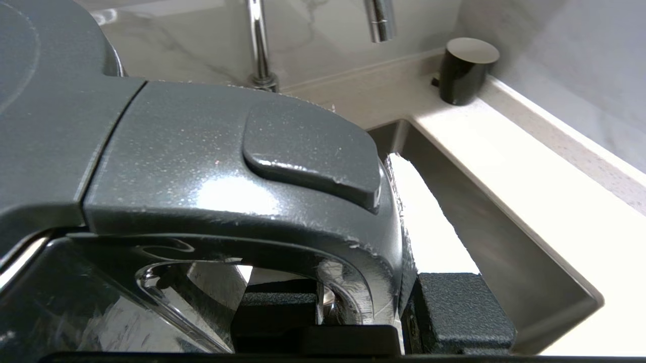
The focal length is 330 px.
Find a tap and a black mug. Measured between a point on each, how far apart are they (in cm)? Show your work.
Tap: pixel (377, 15), depth ≈ 29.4 cm
Black mug: pixel (472, 54), depth ≈ 56.6 cm
Offset across the image ≈ 22.4 cm
Depth offset = 56.6 - 29.4 = 27.2 cm
Straight-line distance = √(offset across the image² + depth offset²) = √(22.4² + 27.2²) = 35.2 cm
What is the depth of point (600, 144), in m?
0.497
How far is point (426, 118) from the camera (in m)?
0.601
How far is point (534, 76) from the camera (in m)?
0.545
